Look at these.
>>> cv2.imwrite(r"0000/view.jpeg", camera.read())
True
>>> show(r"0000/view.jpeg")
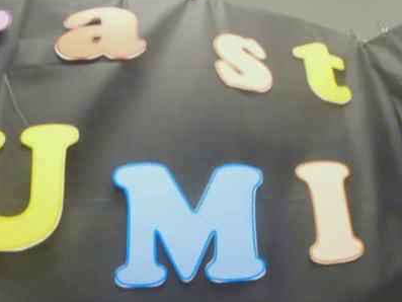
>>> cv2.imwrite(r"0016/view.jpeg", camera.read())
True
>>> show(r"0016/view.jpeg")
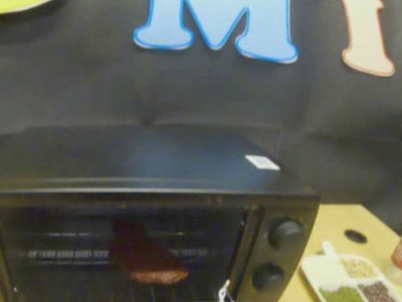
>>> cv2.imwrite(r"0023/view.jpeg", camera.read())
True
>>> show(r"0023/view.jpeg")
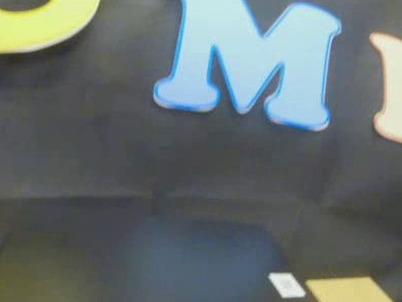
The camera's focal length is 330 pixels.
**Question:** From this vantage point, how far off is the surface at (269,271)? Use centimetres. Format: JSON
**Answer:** {"estimate_cm": 32.7}

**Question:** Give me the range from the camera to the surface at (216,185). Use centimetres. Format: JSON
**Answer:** {"estimate_cm": 62.7}

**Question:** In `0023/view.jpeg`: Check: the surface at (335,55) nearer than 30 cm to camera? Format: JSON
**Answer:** {"estimate": false}

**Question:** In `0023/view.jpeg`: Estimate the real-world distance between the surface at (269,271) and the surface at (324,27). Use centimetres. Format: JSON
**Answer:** {"estimate_cm": 60.2}

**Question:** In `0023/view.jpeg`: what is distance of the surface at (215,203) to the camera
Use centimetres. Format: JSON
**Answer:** {"estimate_cm": 63.2}

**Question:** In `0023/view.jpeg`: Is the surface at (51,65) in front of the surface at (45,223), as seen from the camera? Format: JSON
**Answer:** {"estimate": false}

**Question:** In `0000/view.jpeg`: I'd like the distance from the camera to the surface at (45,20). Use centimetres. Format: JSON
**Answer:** {"estimate_cm": 84.0}

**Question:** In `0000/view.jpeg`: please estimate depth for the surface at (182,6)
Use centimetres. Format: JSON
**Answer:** {"estimate_cm": 99.0}

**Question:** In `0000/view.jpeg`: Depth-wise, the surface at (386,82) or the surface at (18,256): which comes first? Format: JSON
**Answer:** {"estimate": "surface at (18,256)"}

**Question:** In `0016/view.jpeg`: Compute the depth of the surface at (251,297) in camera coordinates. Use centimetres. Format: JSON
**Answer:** {"estimate_cm": 35.0}

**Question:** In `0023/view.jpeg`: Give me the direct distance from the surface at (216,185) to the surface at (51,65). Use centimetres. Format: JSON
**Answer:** {"estimate_cm": 39.5}

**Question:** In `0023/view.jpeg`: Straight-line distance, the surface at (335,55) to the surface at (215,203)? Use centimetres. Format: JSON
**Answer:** {"estimate_cm": 46.3}

